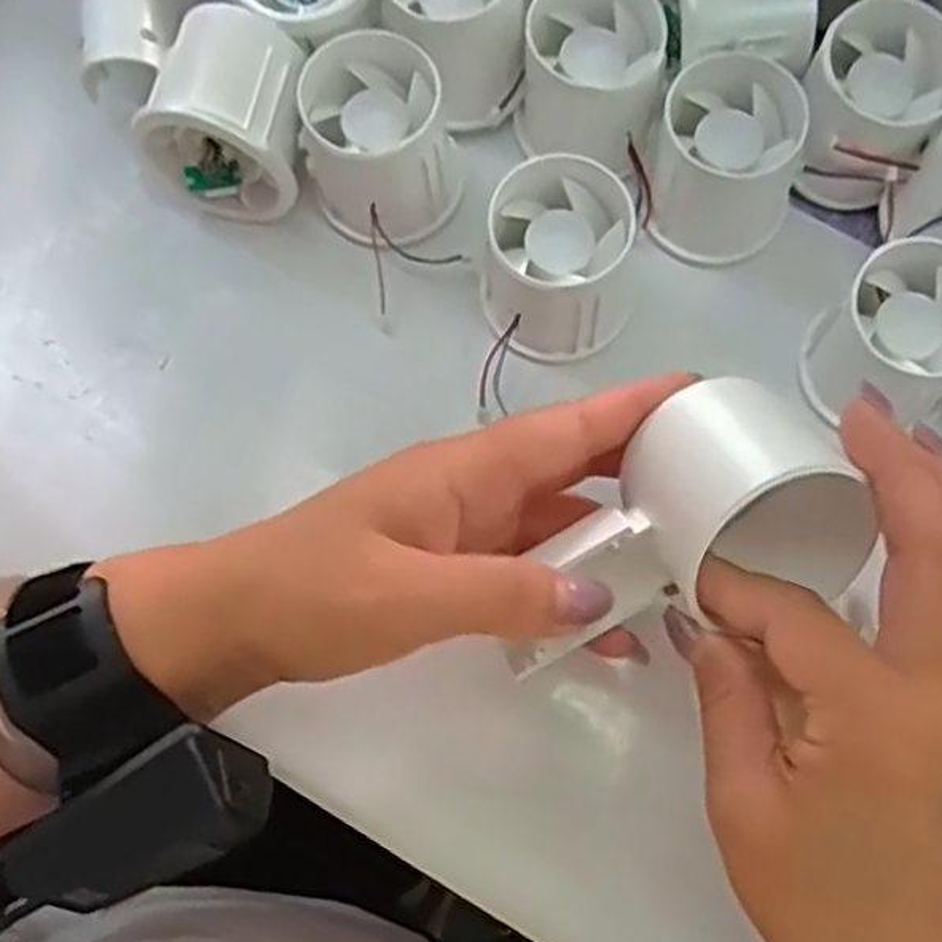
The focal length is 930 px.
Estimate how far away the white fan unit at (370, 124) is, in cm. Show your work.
Endpoints: (367, 29), (367, 244)
Real size ≈ 8.0 cm
Size in the image = 244 - 29 = 215 px
Depth = focal length · real size / size in the image = 930 · 8.0 / 215 = 34.6 cm
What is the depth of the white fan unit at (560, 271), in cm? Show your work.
Endpoints: (557, 153), (555, 364)
Real size ≈ 7.7 cm
Size in the image = √((557 - 555)² + (364 - 153)²) = 211 px
Depth = focal length · real size / size in the image = 930 · 7.7 / 211 = 33.9 cm
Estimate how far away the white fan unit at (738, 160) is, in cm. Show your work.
Endpoints: (728, 51), (727, 266)
Real size ≈ 8.1 cm
Size in the image = √((728 - 727)² + (266 - 51)²) = 215 px
Depth = focal length · real size / size in the image = 930 · 8.1 / 215 = 35.0 cm
